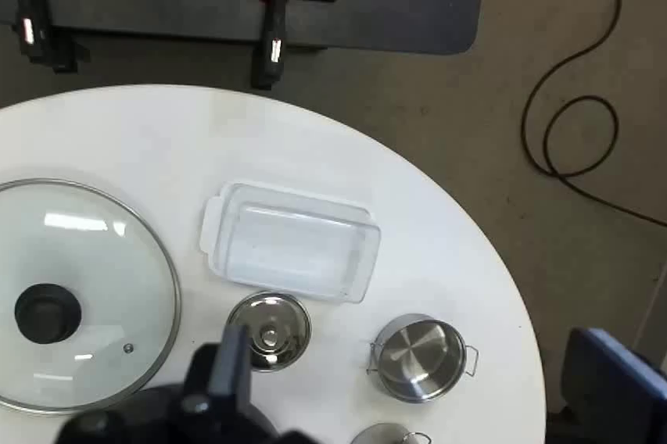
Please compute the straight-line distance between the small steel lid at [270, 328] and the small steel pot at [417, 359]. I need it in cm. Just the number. 15.3
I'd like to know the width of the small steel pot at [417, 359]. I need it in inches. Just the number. 3.7
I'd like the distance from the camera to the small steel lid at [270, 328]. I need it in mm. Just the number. 591
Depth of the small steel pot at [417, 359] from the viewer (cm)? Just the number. 58.2
